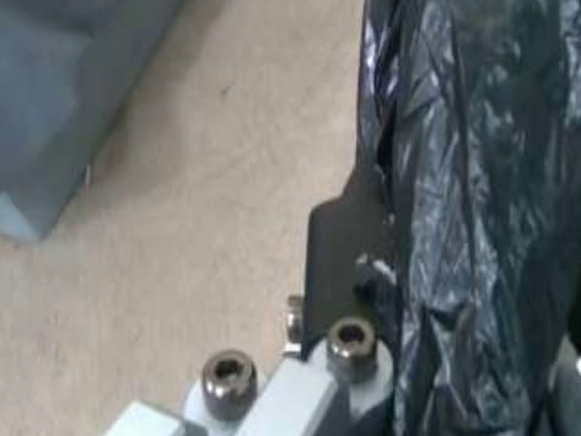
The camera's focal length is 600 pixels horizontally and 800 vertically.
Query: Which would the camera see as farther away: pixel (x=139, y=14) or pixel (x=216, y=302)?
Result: pixel (x=139, y=14)
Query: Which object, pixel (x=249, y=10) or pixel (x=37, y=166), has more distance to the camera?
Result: pixel (x=249, y=10)
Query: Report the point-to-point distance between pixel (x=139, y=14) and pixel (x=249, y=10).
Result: about 13.9 cm
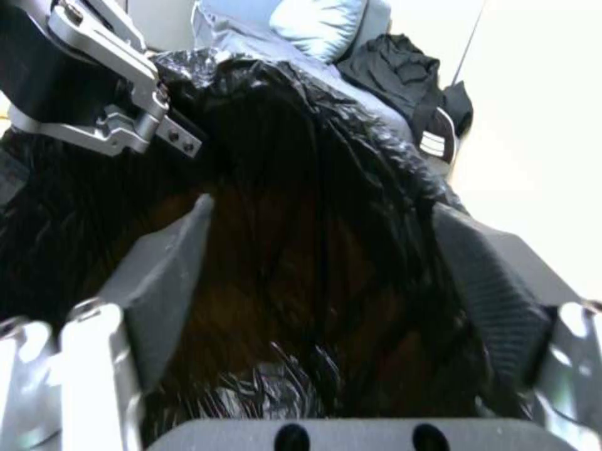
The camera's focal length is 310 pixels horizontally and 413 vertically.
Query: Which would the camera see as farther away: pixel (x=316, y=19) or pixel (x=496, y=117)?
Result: pixel (x=316, y=19)
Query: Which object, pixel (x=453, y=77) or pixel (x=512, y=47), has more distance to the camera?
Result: pixel (x=453, y=77)
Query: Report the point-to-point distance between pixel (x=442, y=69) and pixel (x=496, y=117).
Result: about 26.6 cm
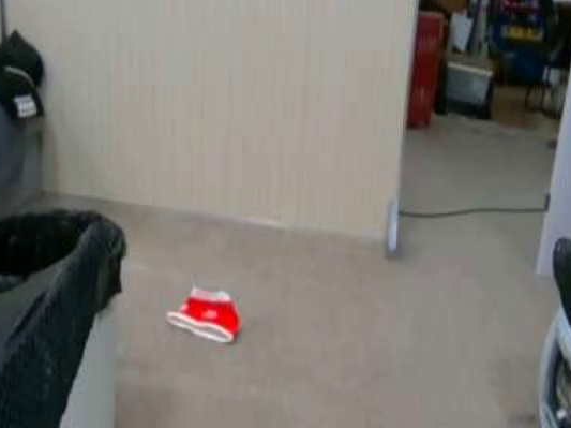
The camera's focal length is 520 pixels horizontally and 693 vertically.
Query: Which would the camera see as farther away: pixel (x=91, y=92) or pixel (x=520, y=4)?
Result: pixel (x=520, y=4)
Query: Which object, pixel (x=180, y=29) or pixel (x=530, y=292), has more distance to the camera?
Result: pixel (x=180, y=29)
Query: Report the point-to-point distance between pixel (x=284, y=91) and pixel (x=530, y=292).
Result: about 83.8 cm
